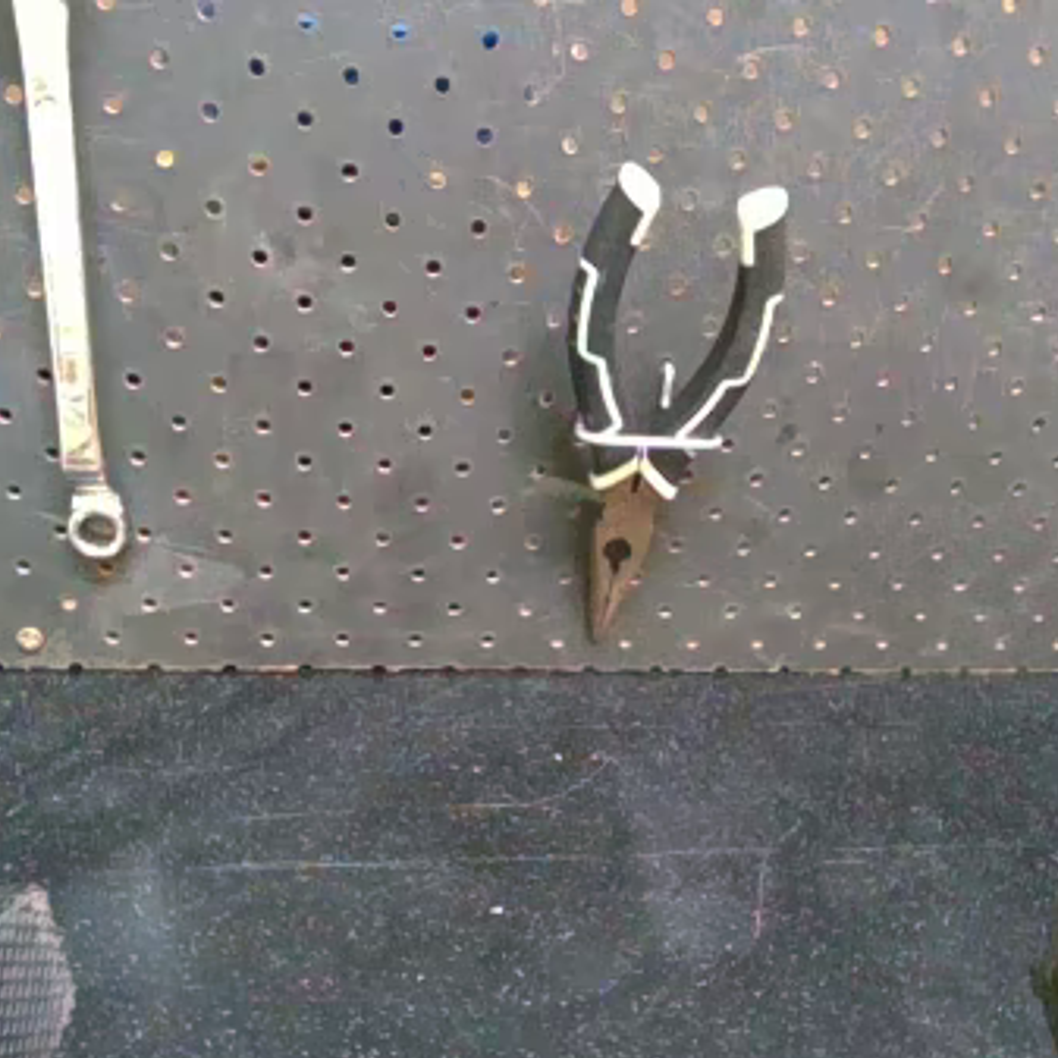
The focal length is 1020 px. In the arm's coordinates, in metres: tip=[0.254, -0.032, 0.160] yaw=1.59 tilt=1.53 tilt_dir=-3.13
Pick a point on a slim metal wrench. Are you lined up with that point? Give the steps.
Slim metal wrench: pixel (64, 287)
Spot straight below the gripper: below the image
Gap right in the image ≈ -0.150 m
Gap up in the image ≈ 0.222 m
Image right, in the arm's axes = (cos(yaw), sin(yaw)) = (cos(1.59), sin(1.59)) = (-0.019, 1.000)
Image up, in the arm's axes = (-sin(yaw), cos(yaw)) = (-1.000, -0.019)
Move = gap right × image right + gap up × image up = -0.150 × (-0.019, 1.000) + 0.222 × (-1.000, -0.019) = (-0.219, -0.154) m
Goal = tip + move = (0.254, -0.032) + (-0.219, -0.154) = (0.035, -0.186) m
Length of the move = √((-0.219)² + (-0.154)²) = 0.268 m
Lined up (within 0.02 m)? 0.268 ≥ 0.02, so no
